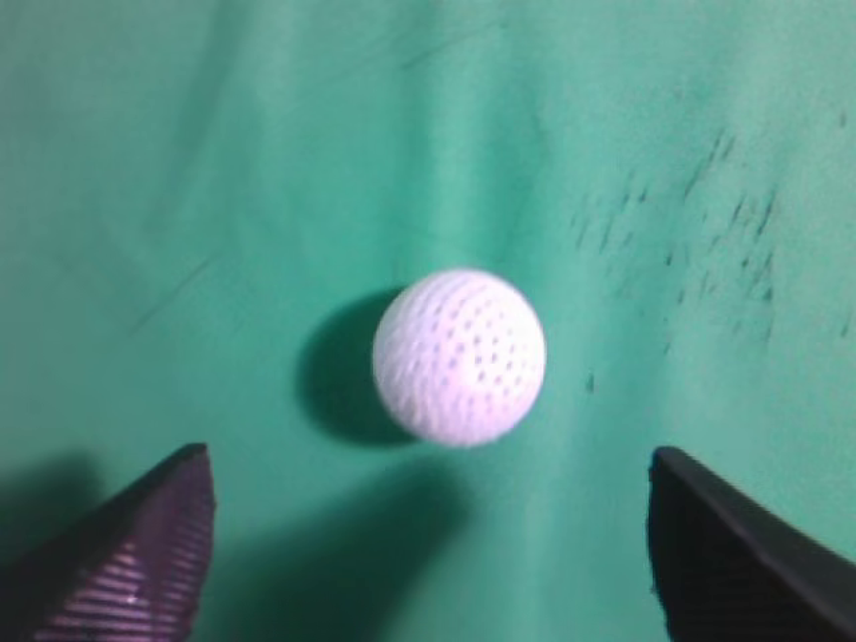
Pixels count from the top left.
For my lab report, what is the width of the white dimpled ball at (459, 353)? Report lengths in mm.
39 mm

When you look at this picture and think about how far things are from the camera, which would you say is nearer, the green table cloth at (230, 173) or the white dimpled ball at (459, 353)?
the white dimpled ball

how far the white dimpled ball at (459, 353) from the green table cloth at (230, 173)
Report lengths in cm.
8.6 cm

